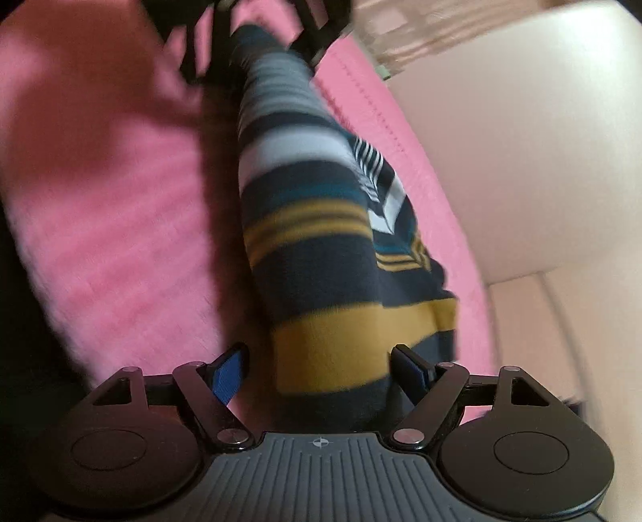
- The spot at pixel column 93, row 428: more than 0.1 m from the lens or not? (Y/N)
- N
